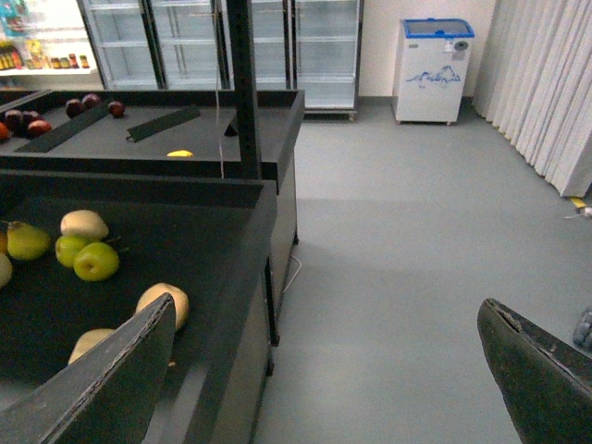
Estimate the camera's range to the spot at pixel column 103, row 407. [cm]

It's roughly 6.9 centimetres from the lens.

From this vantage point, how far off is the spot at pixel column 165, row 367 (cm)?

9.3 centimetres from the camera.

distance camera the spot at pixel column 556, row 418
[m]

The camera is 0.073 metres from the spot at pixel column 556, row 418.

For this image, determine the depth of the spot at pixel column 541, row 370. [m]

Estimated at 0.076 metres.

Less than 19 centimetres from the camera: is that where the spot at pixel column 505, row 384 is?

yes

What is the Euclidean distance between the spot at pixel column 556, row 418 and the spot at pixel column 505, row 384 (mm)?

About 14 millimetres apart.

